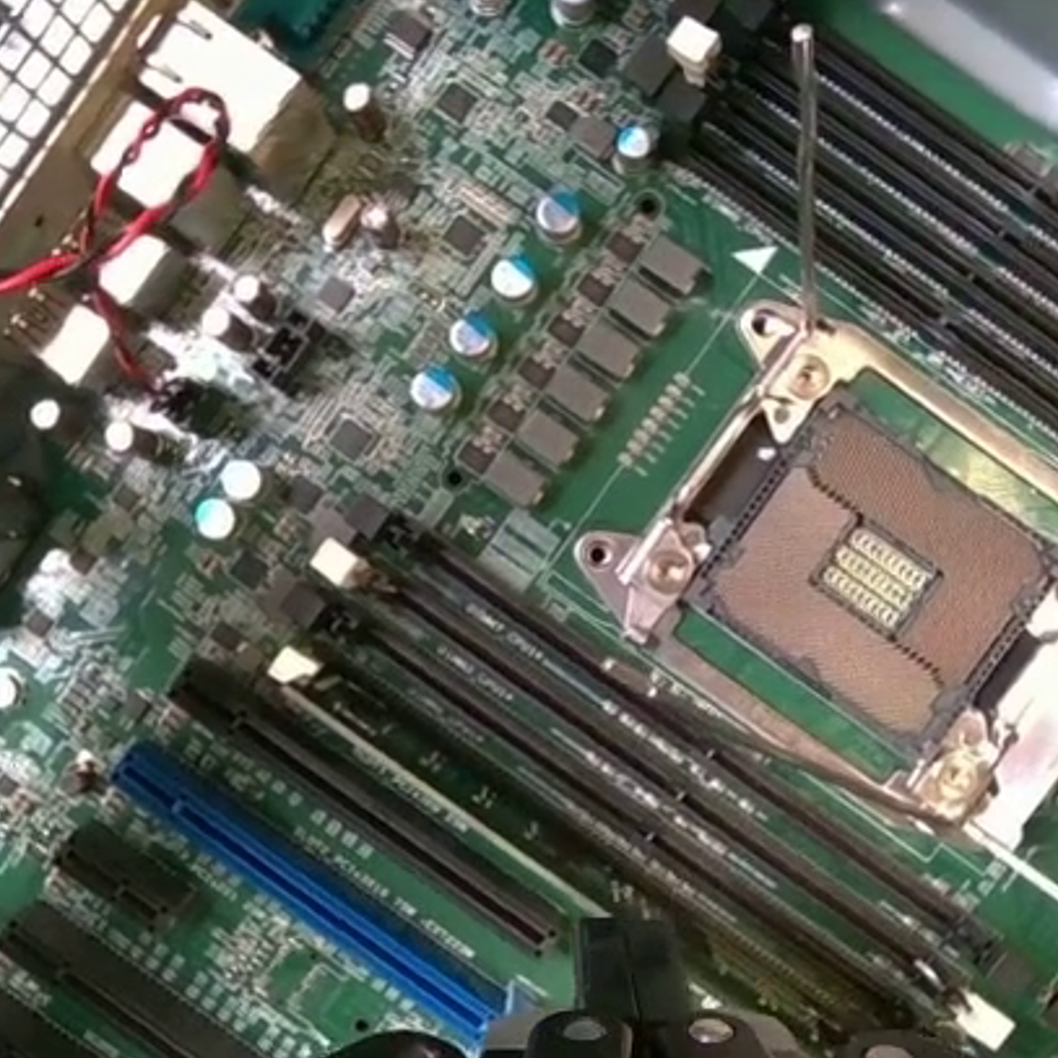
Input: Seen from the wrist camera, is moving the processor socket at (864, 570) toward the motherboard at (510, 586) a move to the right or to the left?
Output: left
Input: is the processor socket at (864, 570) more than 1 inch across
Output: Yes.
